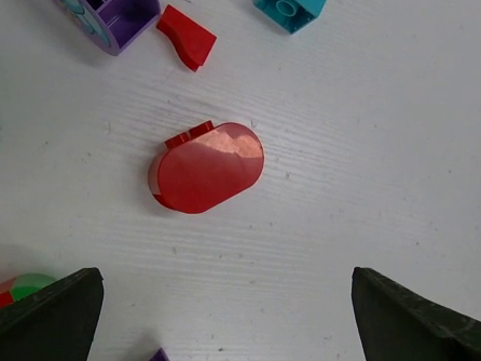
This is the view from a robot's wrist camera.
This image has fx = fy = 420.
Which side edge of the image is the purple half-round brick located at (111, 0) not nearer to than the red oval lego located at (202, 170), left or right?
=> Right.
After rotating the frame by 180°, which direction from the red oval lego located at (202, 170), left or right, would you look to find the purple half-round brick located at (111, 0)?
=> Right.
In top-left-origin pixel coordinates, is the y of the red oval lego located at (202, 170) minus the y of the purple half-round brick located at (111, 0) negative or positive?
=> Positive.
